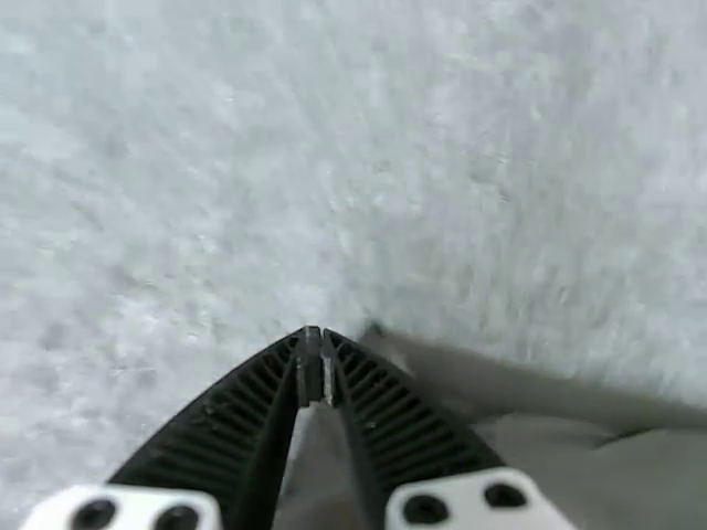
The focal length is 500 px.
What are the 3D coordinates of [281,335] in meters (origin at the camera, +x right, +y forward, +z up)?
(-0.019, 0.161, -0.024)

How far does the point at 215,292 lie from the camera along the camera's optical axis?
6.10 inches

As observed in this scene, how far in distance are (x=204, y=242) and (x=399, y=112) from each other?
0.072m

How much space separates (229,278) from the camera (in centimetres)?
15.5

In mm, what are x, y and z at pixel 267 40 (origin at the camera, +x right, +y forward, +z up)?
(-21, 147, 64)

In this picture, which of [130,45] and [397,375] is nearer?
[397,375]

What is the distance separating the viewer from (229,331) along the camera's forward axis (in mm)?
158

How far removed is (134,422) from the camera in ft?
0.514

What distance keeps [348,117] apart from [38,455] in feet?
0.458

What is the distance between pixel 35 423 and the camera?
0.497 ft

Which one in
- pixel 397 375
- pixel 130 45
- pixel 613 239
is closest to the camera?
pixel 397 375

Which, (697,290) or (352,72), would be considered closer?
(352,72)

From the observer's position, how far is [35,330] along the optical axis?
14.7 cm

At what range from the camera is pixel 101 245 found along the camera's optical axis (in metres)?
0.147

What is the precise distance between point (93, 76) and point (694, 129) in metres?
0.194

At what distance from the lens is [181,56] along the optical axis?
14.4cm

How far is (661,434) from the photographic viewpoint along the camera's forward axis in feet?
0.591

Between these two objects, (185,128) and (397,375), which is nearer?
(397,375)

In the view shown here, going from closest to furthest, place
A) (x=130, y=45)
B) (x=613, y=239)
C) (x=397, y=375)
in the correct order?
(x=397, y=375), (x=130, y=45), (x=613, y=239)

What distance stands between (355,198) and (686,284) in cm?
12.6

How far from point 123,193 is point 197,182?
0.021 m

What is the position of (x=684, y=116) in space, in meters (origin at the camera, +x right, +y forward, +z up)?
(0.117, 0.172, 0.049)

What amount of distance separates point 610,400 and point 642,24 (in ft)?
0.422
